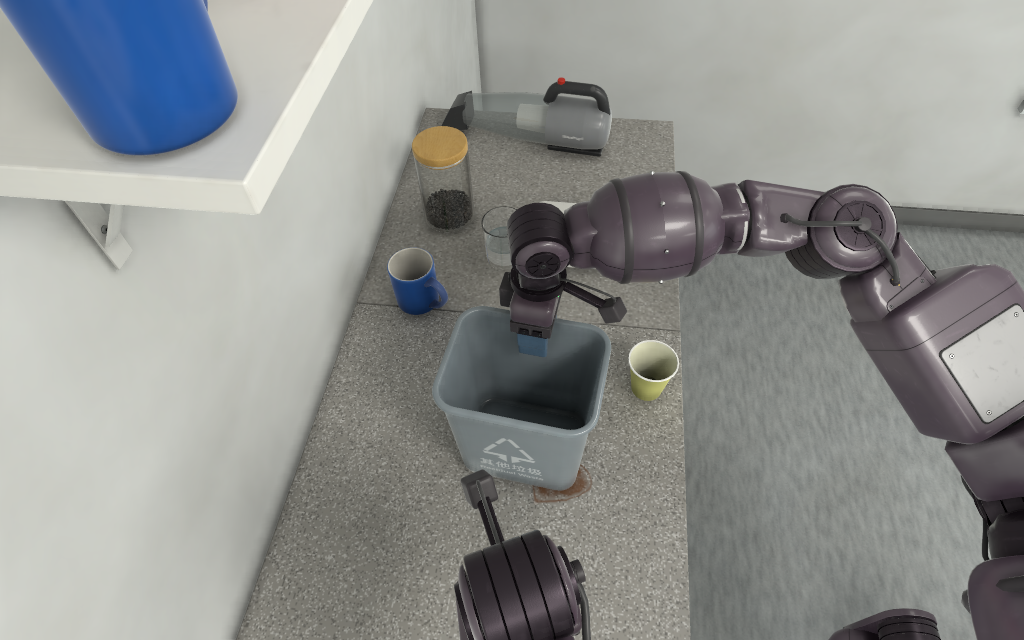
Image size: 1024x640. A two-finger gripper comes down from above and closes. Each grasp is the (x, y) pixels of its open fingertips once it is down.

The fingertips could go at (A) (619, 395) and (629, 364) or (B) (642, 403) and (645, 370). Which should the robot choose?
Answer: B

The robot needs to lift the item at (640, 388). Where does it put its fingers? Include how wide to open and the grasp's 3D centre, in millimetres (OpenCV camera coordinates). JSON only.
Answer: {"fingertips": [[625, 381], [669, 387]], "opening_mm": 67, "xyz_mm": [208, 99, 986]}

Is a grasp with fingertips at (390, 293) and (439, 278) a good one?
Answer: Yes

